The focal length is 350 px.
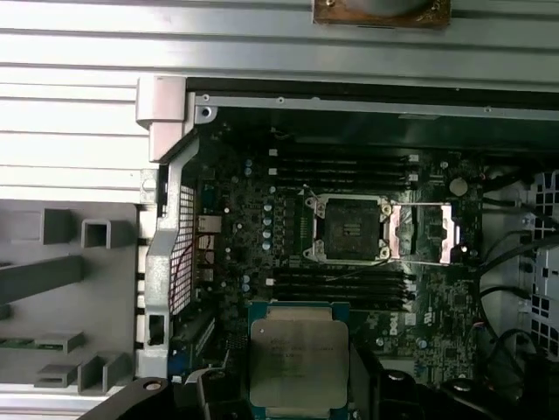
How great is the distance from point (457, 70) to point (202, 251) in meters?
0.356

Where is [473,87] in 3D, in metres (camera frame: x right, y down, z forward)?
(0.229, -0.148, 0.401)

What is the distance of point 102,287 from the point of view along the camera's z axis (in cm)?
39.1

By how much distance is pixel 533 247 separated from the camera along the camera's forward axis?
1.031 feet

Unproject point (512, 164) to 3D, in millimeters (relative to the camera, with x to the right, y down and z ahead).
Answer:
(268, -56, 392)

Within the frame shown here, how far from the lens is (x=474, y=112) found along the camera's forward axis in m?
0.228

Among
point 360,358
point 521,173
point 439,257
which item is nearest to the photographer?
point 360,358

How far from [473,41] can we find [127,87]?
407 millimetres

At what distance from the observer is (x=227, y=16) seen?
1.315 ft

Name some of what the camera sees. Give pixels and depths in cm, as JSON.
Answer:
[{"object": "cpu", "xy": [298, 354], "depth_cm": 14.9}, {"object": "socket", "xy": [347, 228], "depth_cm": 37.4}]

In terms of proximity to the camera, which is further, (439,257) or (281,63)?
(281,63)

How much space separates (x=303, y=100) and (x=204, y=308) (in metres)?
0.234

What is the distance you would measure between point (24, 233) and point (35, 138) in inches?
4.34

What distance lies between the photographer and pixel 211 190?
0.372m

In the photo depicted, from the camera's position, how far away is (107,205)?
1.288 ft

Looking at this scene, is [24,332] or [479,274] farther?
[24,332]

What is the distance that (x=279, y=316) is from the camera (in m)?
0.152

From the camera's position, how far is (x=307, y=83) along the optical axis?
0.748 ft
